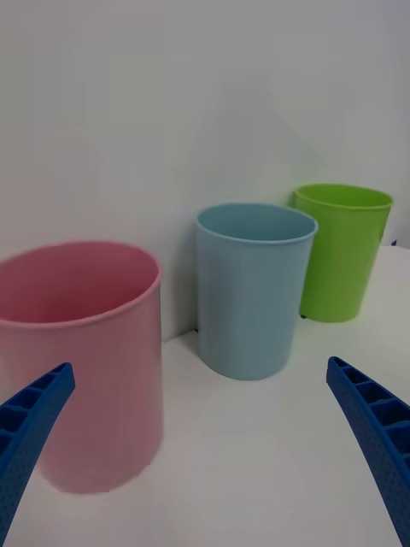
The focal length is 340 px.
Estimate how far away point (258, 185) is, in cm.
56.8
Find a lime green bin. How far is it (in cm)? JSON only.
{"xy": [342, 247], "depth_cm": 55.5}
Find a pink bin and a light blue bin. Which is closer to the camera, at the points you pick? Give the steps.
Pink bin: pixel (80, 359), depth ≈ 26.3 cm
Light blue bin: pixel (251, 291), depth ≈ 42.0 cm
Comparison: 26.3 < 42.0
Answer: pink bin
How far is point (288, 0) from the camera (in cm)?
47.2
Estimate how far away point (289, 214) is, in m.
0.499
